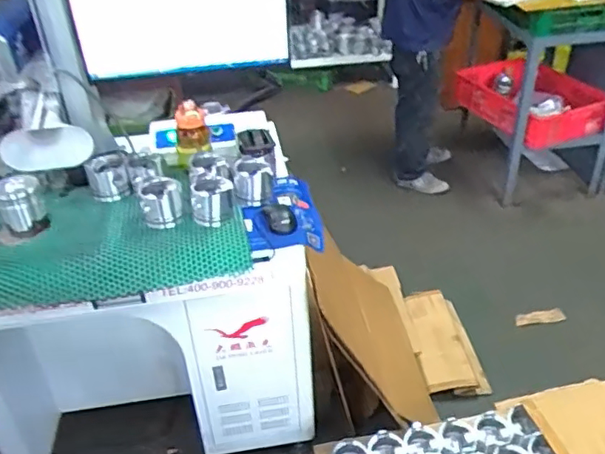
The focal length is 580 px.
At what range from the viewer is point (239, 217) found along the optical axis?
4.458 ft

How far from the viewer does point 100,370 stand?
179.1 cm

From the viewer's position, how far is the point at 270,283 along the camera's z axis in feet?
4.31

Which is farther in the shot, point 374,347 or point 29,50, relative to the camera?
point 374,347

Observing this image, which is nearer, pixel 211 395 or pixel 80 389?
pixel 211 395

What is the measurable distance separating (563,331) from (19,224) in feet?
7.29

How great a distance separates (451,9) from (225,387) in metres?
1.80

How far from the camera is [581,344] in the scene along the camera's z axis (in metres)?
2.45

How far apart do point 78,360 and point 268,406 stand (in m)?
0.65

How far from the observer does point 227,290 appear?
1.30 m

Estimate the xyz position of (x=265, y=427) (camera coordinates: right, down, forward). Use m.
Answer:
(-0.100, 0.549, 1.583)

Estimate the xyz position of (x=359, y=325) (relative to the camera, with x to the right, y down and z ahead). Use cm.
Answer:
(22.4, 39.0, 228.9)

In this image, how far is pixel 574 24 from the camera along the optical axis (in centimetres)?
228.1

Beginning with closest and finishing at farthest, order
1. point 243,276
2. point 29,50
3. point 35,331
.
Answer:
point 243,276
point 29,50
point 35,331

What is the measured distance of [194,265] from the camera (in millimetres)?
1254

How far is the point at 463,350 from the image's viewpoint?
2.02m

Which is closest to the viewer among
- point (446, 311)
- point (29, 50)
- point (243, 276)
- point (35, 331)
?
point (243, 276)

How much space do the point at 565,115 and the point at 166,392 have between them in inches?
76.70

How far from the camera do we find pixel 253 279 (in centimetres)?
124.3

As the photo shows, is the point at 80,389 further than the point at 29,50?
Yes

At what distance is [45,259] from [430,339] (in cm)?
136.2

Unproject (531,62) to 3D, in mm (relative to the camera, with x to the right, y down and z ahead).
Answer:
(1003, -721, 2537)

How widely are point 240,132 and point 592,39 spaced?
5.256 feet
